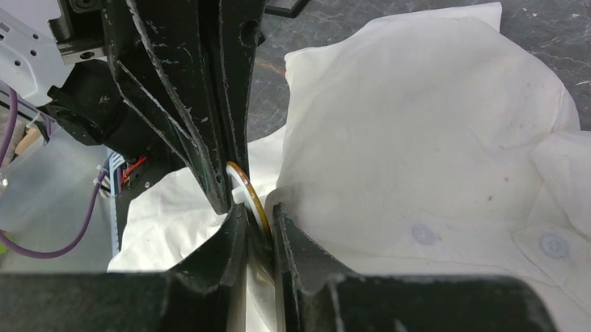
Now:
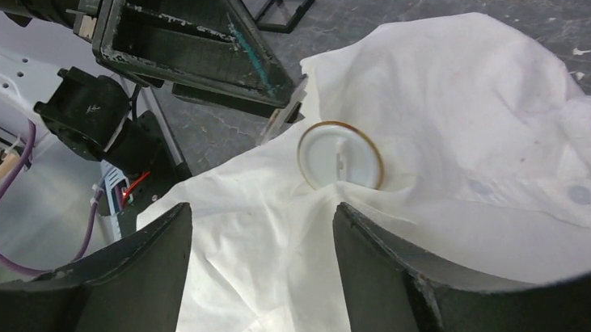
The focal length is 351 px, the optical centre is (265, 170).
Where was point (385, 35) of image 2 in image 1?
[370, 36]
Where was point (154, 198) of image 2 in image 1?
[147, 185]
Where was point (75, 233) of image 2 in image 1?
[79, 211]
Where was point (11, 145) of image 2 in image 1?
[32, 120]
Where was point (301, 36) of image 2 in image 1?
[305, 22]
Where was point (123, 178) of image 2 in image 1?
[124, 161]
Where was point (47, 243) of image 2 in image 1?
[55, 218]
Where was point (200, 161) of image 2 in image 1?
hidden
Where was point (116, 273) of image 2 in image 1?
on the gripper
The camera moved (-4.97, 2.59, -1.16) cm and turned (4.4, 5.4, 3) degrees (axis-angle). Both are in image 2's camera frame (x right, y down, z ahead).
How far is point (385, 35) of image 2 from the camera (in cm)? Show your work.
Match in image 1: (370, 36)
Lens distortion: small
Corrected for the turn = (370, 36) rotated by (-4.4, -5.4, -3) degrees = (327, 64)
Parallax in x = 327 - 385 = -58 px
Pixels from centre = 327 - 265 = 62 px
Depth = (focal length × move right - pixels from centre × move ahead) / parallax = (351 × (-4.97) - 62 × (-1.16)) / (-58) = (-1744.47 - (-71.92)) / (-58) = -1672.55 / (-58) = 28.8 cm
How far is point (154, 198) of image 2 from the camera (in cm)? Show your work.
Match in image 1: (147, 185)
Lens distortion: small
Corrected for the turn = (147, 185) rotated by (-4.4, -5.4, -3) degrees = (110, 221)
Parallax in x = 110 - 154 = -44 px
Pixels from centre = 110 - 265 = -155 px
Depth = (focal length × move right - pixels from centre × move ahead) / parallax = (351 × (-4.97) - (-155) × (-1.16)) / (-44) = (-1744.47 - 179.8) / (-44) = -1924.27 / (-44) = 43.7 cm
